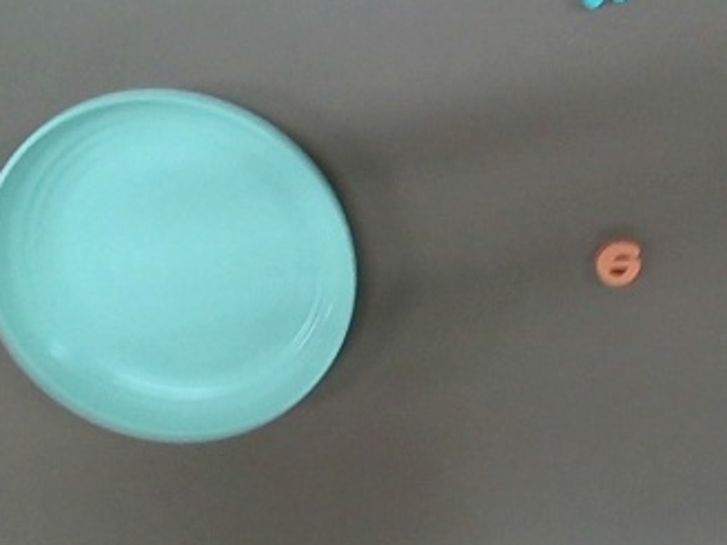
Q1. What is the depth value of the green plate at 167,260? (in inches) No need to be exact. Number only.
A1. 19

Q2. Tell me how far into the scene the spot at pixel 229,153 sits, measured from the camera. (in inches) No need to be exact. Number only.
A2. 18

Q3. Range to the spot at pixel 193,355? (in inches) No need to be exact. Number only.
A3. 20

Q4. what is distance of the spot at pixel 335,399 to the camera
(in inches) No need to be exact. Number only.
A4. 21

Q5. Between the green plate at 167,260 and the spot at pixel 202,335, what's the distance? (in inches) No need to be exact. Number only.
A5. 2

